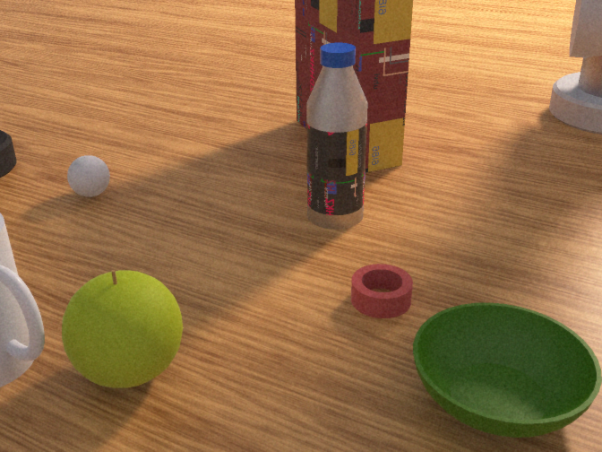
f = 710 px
Q: From where the camera is, is the bowl @ (506, 369) the more distant one compared to the bottle @ (336, 141)? Return a boolean.
A: false
Q: Camera-to-spot at pixel (230, 217) range?
A: 69.4 cm
Q: how far away is the spot at pixel (344, 247) from the camera in this shot
A: 64.6 cm
Q: What's the additional depth of the spot at pixel (19, 224) compared with the spot at pixel (511, 292)?
A: 10.2 cm
Q: What's the depth to the spot at pixel (415, 65)?
A: 108.5 cm
Q: Taking depth into account, what's the distance between the bowl @ (506, 369) and the spot at pixel (329, 70)?
A: 28.2 cm
Q: For this photo, is the spot at pixel (329, 70) or the spot at pixel (194, 404) closer to the camera?
A: the spot at pixel (194, 404)
